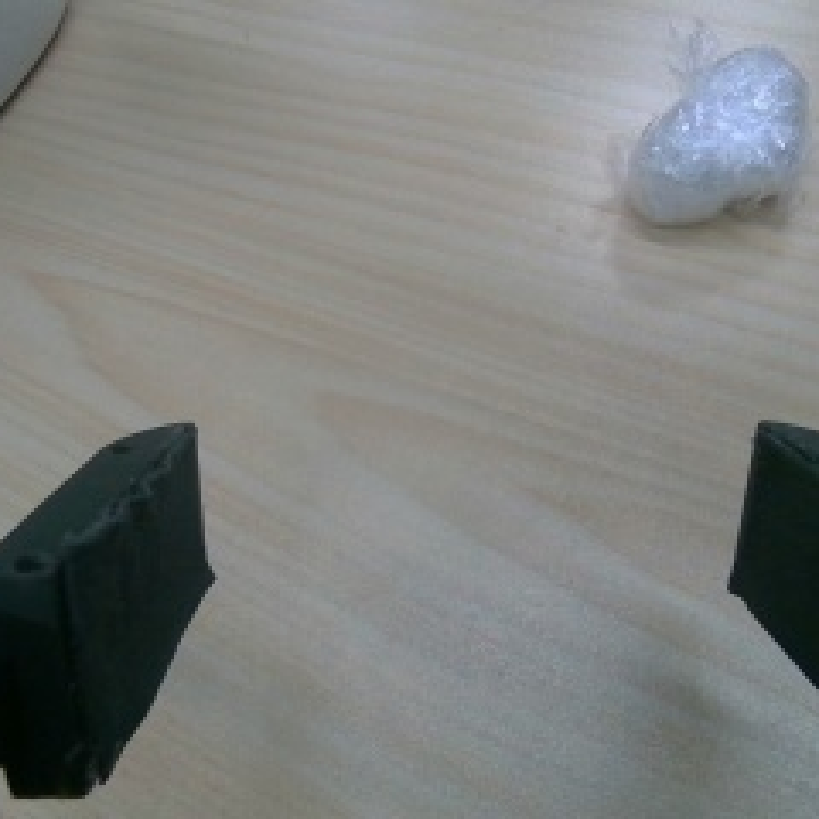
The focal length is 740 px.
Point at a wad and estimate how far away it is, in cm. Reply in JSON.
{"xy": [718, 141], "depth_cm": 16.1}
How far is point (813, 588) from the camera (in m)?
0.081
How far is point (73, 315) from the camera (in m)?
0.174
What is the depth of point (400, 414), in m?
0.153
